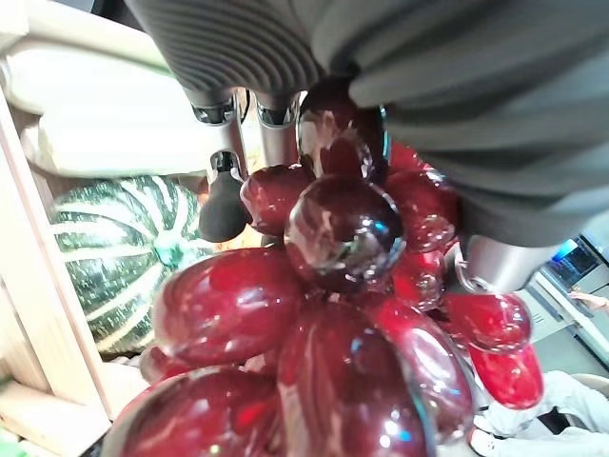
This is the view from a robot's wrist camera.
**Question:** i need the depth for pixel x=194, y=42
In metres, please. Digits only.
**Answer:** 0.069

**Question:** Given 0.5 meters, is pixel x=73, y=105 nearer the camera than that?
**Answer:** yep

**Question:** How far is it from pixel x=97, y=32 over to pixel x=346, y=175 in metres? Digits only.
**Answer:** 0.364

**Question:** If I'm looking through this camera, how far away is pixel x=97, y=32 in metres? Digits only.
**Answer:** 0.292

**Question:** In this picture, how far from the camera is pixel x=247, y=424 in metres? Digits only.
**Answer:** 0.066

